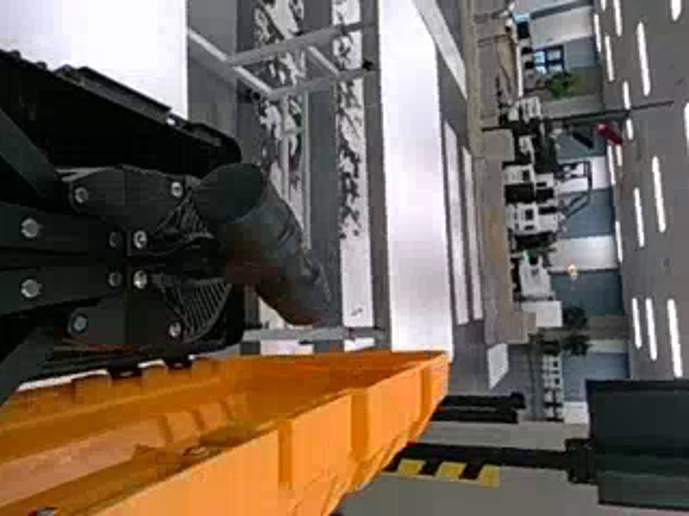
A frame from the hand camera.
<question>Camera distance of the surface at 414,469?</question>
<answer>2.148 m</answer>
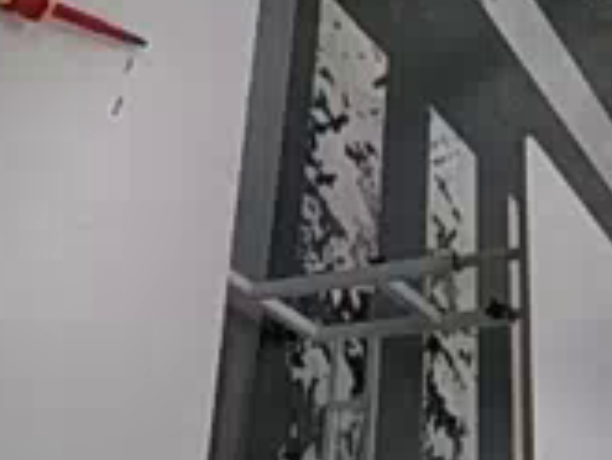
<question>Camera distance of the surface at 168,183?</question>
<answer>0.589 m</answer>
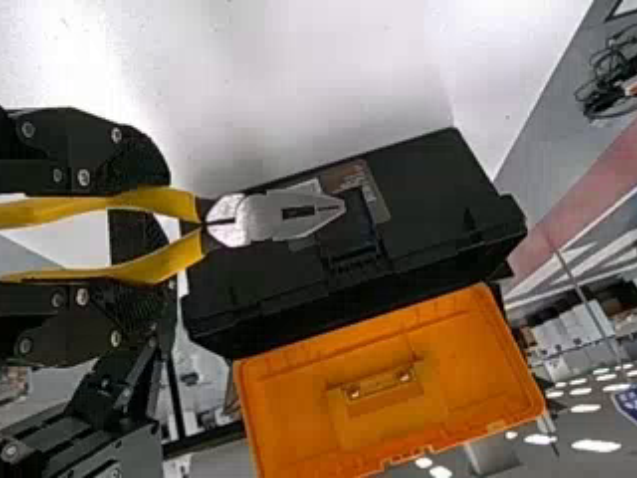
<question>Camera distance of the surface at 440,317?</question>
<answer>0.615 m</answer>
